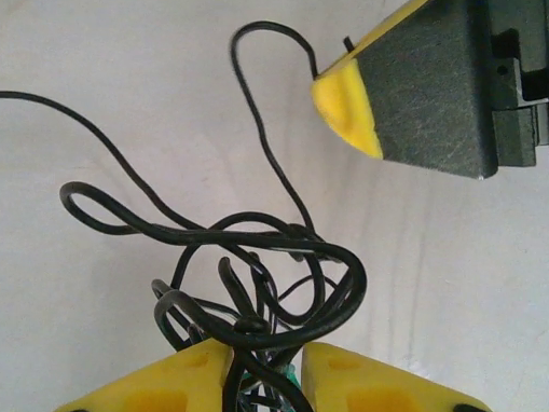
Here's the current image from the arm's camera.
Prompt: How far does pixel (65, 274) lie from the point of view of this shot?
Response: Looks like 6.6in.

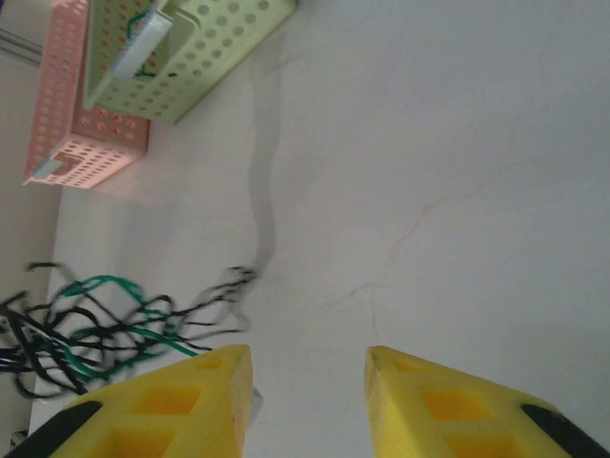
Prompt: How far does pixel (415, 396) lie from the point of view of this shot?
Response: Looks like 2.7in.

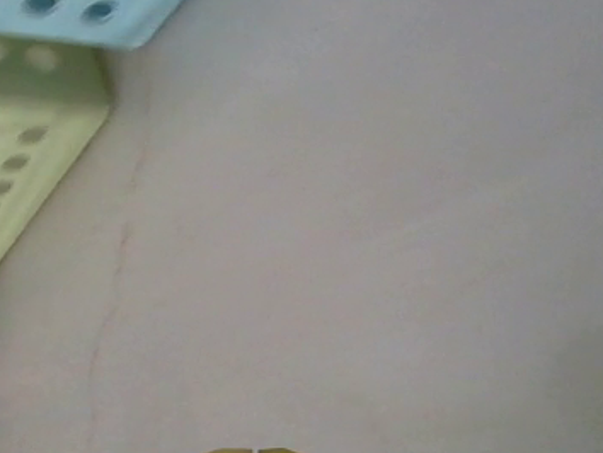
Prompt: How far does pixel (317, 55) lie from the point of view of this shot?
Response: Looks like 5.8in.

